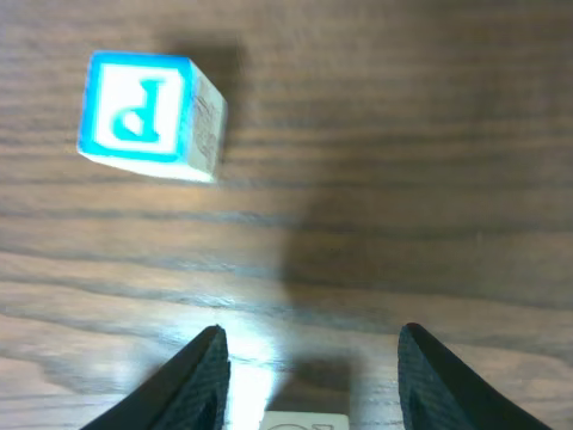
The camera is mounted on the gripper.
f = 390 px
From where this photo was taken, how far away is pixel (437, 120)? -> 0.13 m
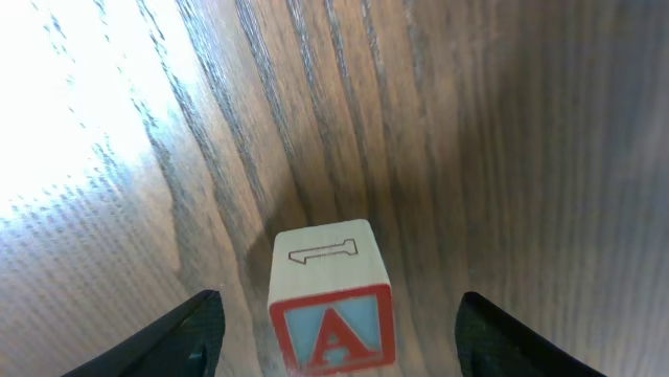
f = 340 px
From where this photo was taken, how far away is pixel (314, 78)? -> 0.09 m
